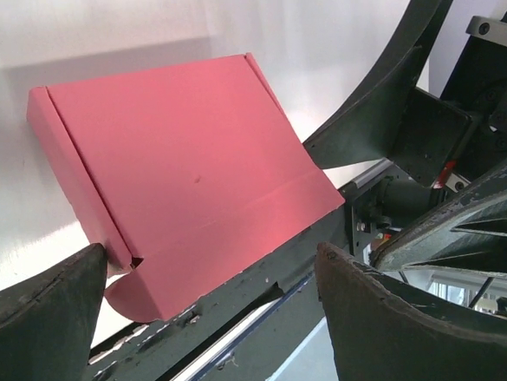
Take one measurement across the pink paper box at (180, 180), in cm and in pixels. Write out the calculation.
Physical size ≈ 10.0 cm
Edge pixels: (114, 75), (239, 272)
Size in pixels = √((239 - 114)² + (272 - 75)²) = 233 px
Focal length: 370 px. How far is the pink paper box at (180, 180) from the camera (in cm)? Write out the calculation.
Depth = focal length · physical size / size in pixels = 370 · 10.0 / 233 = 15.9 cm
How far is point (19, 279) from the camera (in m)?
0.168
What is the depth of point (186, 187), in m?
0.156
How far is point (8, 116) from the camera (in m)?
0.158
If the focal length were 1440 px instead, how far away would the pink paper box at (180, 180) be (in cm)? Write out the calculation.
Depth = focal length · physical size / size in pixels = 1440 · 10.0 / 233 = 61.8 cm
